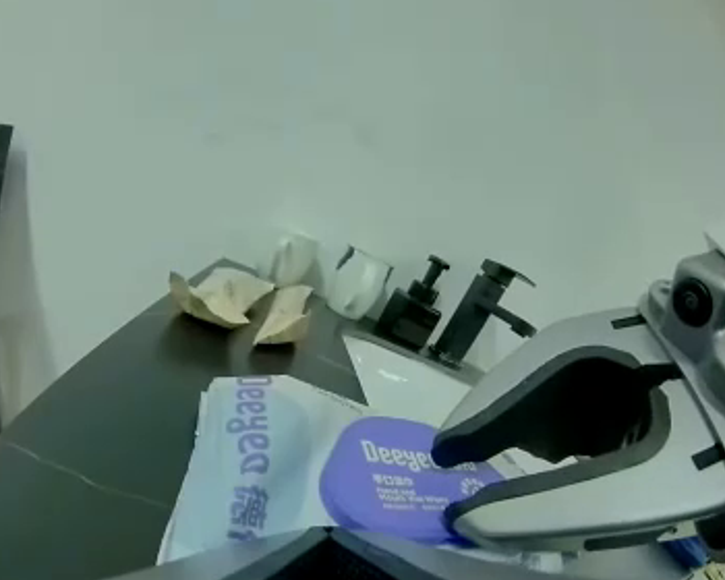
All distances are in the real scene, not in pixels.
[request] dist the spot at pixel x=166, y=535 to the spot at pixel x=139, y=473?
[reply] 0.029 m
[request] How far would I have to move to get from the spot at pixel x=280, y=479 to the spot at pixel x=220, y=394 in a straight line?
[reply] 0.045 m
[request] How far away from the viewer does the spot at pixel x=42, y=346 sit?
[reply] 0.403 m
[request] The spot at pixel x=158, y=206 is how far from the spot at pixel x=363, y=465?
[reply] 0.469 m
[request] From where this photo was taken, how far away is the spot at pixel x=220, y=394?
[reply] 0.118 m
